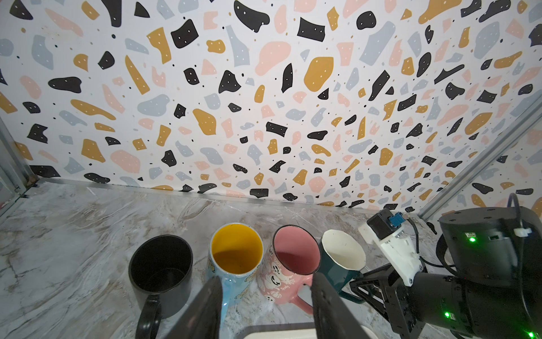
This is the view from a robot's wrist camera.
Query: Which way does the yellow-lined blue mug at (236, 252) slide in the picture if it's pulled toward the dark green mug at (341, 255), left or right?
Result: Right.
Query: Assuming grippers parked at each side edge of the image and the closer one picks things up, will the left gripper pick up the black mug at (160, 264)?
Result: Yes.
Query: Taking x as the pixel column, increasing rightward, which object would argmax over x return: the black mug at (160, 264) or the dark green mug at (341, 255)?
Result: The dark green mug.
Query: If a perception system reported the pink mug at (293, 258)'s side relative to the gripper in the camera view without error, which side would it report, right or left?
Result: Right.
